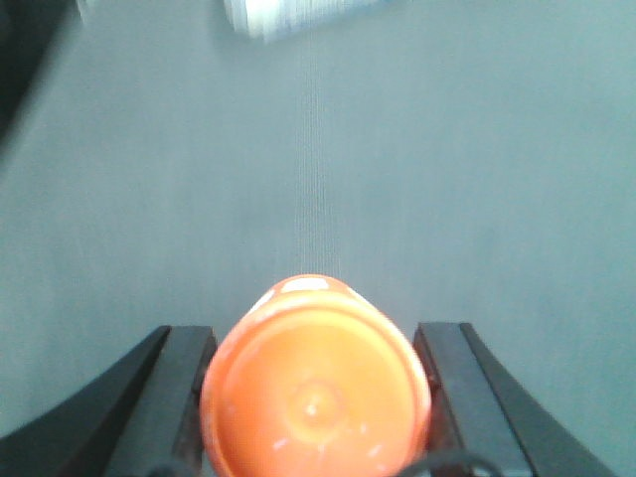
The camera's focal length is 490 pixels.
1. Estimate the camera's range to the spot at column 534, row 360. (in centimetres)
33.9 cm
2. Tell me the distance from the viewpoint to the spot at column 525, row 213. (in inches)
16.9 in
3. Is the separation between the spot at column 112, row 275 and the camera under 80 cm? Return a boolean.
True
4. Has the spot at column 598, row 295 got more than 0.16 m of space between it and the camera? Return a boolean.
True
